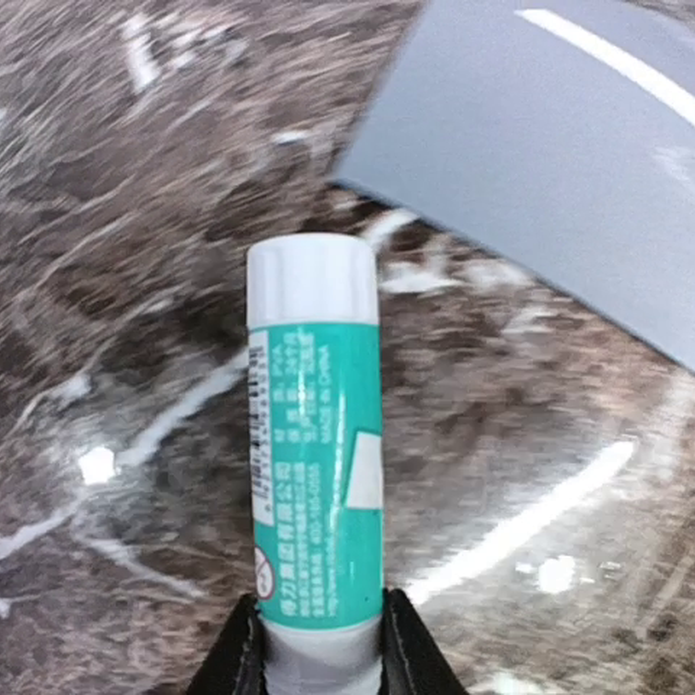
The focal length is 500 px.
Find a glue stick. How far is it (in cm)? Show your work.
Pixel: (313, 304)
Endpoints: (250, 465), (380, 463)
Apparent size = sqrt((380 - 250)**2 + (465 - 463)**2) = 130 px
Physical size ~ 2.2 cm
Distance = focal length * physical size / apparent size = 500 * 2.2 / 130 = 8.5 cm
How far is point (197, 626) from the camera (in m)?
0.115
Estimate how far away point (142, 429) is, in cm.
12.3
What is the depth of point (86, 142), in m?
0.135
